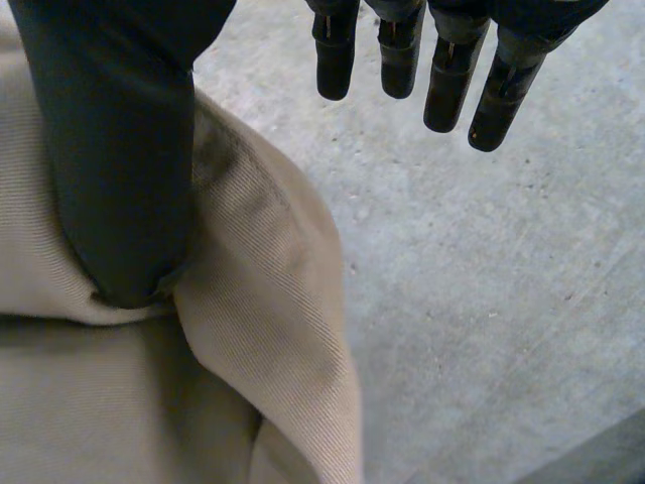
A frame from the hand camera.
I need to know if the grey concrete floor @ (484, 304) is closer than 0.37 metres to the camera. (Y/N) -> N.
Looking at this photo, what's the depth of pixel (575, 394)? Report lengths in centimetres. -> Maybe 79.0 centimetres.
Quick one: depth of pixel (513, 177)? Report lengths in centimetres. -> Roughly 56.3 centimetres from the viewpoint.
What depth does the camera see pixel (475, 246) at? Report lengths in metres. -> 0.608 metres or so.
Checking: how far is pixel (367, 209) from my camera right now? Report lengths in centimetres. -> Close to 56.3 centimetres.
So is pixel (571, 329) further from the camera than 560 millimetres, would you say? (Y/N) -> Y.
